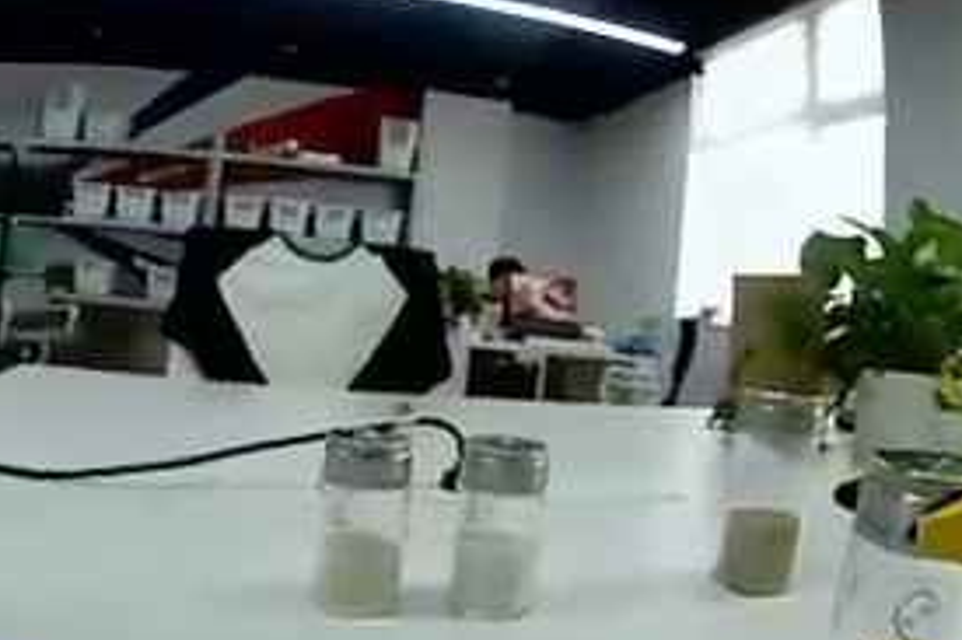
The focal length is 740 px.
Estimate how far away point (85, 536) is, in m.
0.388
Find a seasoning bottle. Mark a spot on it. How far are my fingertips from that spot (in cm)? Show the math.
Where the fingertips would meet: at (448, 625), depth ≈ 12.4 cm
Seasoning bottle: at (372, 463), depth ≈ 34.2 cm
Ahead = object depth - fingertip depth = 34.2 - 12.4 = 21.8 cm
Right of the fingertips ≈ -4.0 cm
Down from the fingertips ≈ 0.7 cm
Total distance = √(ahead² + right² + down²) = √(21.8² + (-4.0)² + 0.7²) = 22.2 cm
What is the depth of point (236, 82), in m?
4.933
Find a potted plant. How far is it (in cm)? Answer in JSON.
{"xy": [921, 330], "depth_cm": 80.3}
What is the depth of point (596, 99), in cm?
524.0
